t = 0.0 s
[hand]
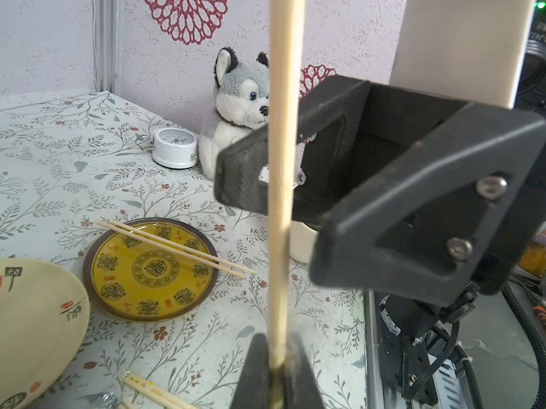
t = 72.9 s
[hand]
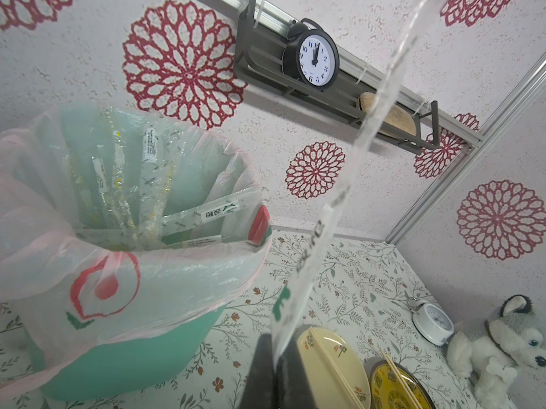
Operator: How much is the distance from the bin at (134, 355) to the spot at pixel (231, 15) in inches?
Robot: 18.1 inches
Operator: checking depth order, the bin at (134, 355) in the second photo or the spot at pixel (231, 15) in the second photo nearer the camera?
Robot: the bin at (134, 355) in the second photo
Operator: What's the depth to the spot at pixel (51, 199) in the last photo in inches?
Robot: 9.4 inches
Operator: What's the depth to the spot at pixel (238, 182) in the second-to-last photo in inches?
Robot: 3.2 inches
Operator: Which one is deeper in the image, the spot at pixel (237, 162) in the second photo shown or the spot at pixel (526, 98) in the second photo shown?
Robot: the spot at pixel (526, 98) in the second photo shown
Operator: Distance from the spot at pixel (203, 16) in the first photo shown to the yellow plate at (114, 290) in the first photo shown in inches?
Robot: 21.8 inches
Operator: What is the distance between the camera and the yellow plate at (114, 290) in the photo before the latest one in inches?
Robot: 12.3 inches
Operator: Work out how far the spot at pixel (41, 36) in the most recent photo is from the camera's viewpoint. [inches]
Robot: 14.9 inches
